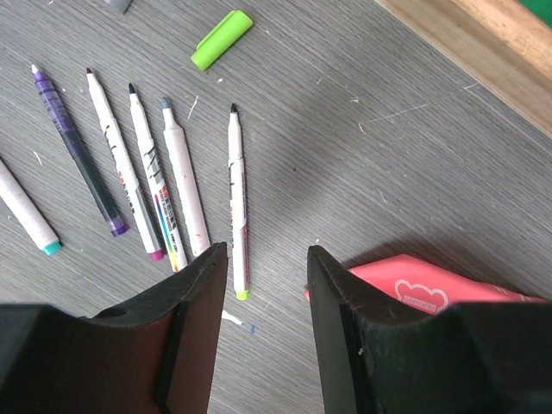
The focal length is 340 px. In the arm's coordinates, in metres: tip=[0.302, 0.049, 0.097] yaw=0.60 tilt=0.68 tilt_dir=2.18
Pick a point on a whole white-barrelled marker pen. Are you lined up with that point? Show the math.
Whole white-barrelled marker pen: pixel (236, 167)
Spot straight below the gripper: (269, 211)
Gap right in the picture ≈ -0.021 m
Gap up in the picture ≈ 0.031 m
Picture right, in the arm's axes = (cos(yaw), sin(yaw)) = (cos(0.60), sin(0.60)) = (0.825, 0.565)
Picture up, in the arm's axes = (-sin(yaw), cos(yaw)) = (-0.565, 0.825)
Move = gap right * picture right + gap up * picture up = -0.021 * (0.825, 0.565) + 0.031 * (-0.565, 0.825) = (-0.035, 0.014) m
New position = tip + move = (0.302, 0.049) + (-0.035, 0.014) = (0.267, 0.063) m
Distance to move = sqrt((-0.035)^2 + 0.014^2) = 0.038 m
Lined up (within 0.02 m)? 0.038 >= 0.02, so no
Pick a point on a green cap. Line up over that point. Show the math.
Green cap: pixel (235, 25)
Spot straight below the gripper: (269, 211)
Gap right in the picture ≈ -0.019 m
Gap up in the picture ≈ 0.115 m
Picture right, in the arm's axes = (cos(yaw), sin(yaw)) = (cos(0.60), sin(0.60)) = (0.825, 0.565)
Picture up, in the arm's axes = (-sin(yaw), cos(yaw)) = (-0.565, 0.825)
Move = gap right * picture right + gap up * picture up = -0.019 * (0.825, 0.565) + 0.115 * (-0.565, 0.825) = (-0.081, 0.084) m
New position = tip + move = (0.302, 0.049) + (-0.081, 0.084) = (0.221, 0.133) m
Distance to move = sqrt((-0.081)^2 + 0.084^2) = 0.117 m
Lined up already (within 0.02 m)? 0.117 >= 0.02, so no
